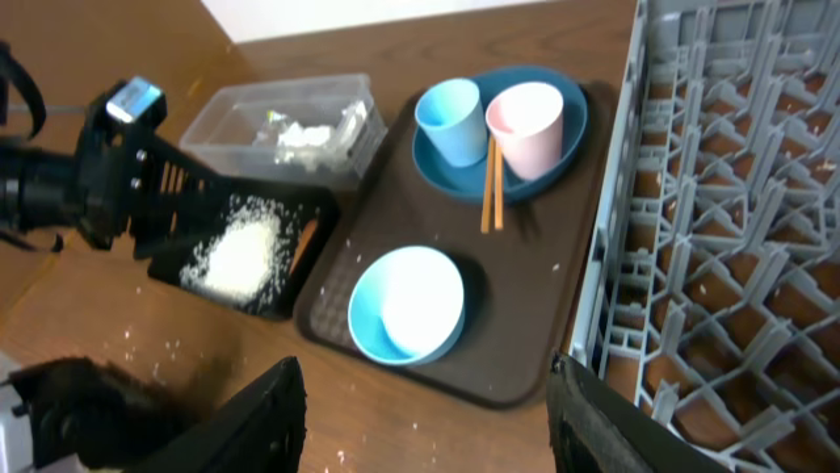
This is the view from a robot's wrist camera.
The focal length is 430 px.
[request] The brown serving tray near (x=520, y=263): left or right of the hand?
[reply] Right, as far as I can tell.
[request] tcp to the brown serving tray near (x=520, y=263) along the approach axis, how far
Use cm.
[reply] 31 cm along the approach axis.
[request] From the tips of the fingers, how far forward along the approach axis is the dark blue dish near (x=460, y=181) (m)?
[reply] Close to 0.43 m.
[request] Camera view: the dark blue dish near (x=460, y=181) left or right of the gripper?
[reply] Pretty sure it's right.
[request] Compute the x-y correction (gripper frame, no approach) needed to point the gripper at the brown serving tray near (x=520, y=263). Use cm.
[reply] Go 10 cm right and 14 cm down.
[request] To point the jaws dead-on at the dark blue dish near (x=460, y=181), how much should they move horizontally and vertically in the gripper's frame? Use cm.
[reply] Shift 5 cm right and 9 cm down.
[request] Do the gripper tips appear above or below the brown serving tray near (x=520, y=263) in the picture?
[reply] In the picture, the gripper tips are below the brown serving tray near (x=520, y=263).
